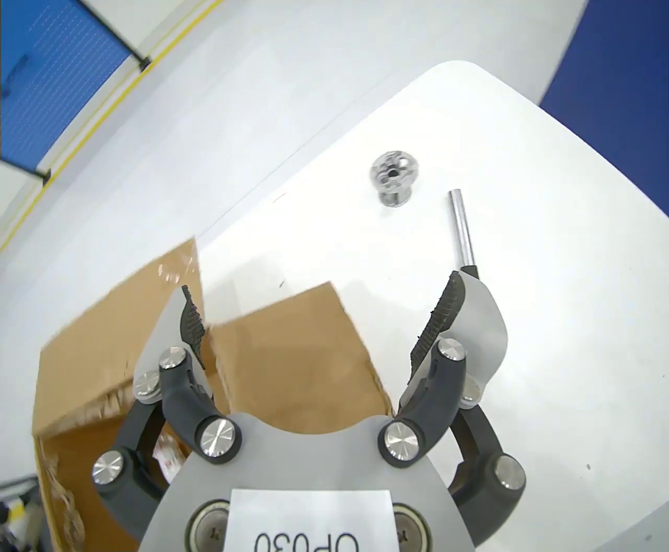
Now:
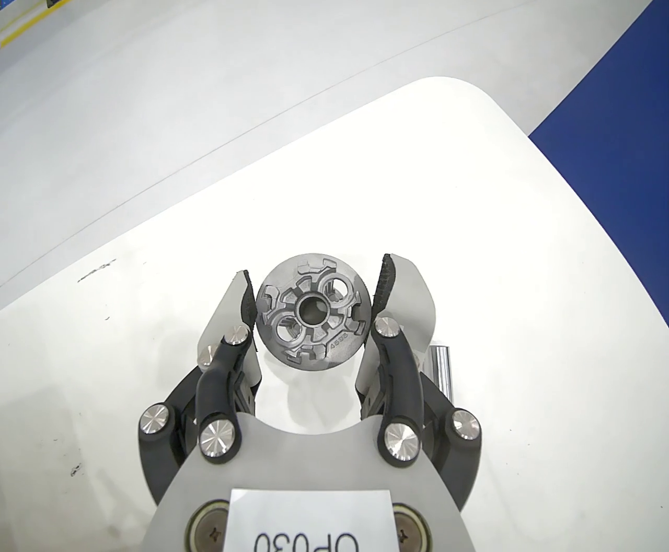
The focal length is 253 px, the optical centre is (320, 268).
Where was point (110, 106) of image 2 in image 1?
[211, 143]
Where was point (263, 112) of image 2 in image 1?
[325, 122]
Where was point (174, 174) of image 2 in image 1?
[266, 184]
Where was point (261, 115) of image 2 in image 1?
[323, 125]
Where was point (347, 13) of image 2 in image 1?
[381, 22]
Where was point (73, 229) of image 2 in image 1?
[201, 235]
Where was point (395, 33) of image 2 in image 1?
[425, 27]
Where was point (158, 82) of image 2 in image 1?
[243, 118]
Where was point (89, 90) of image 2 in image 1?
[193, 133]
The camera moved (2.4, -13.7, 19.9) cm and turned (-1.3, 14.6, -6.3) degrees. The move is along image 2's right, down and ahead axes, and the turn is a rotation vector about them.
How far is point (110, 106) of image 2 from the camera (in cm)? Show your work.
Match in image 1: (211, 143)
Lens distortion: too large to triangulate
Depth ≈ 104.8 cm
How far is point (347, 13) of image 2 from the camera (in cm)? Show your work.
Match in image 1: (381, 22)
Lens distortion: too large to triangulate
Depth ≈ 108.1 cm
